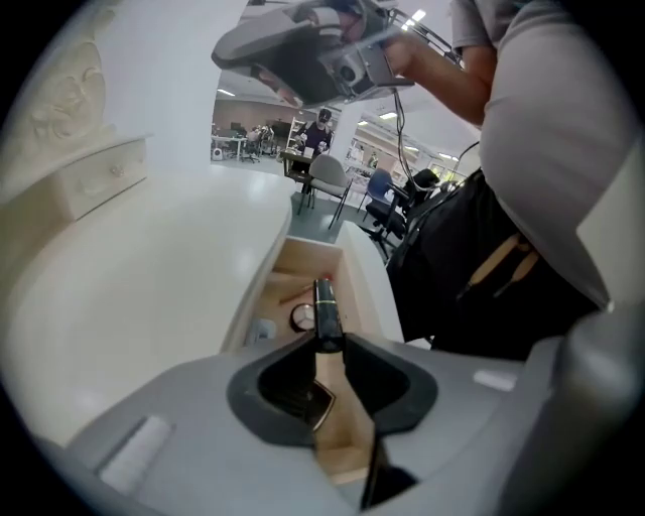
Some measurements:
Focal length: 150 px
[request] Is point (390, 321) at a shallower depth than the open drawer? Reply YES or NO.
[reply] YES
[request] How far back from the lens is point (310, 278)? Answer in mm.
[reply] 319 mm
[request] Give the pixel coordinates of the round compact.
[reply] (300, 317)
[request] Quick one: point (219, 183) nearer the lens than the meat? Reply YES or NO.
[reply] not in frame
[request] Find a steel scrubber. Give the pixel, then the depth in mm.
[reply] not found
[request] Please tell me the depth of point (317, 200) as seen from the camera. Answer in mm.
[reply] 2512 mm
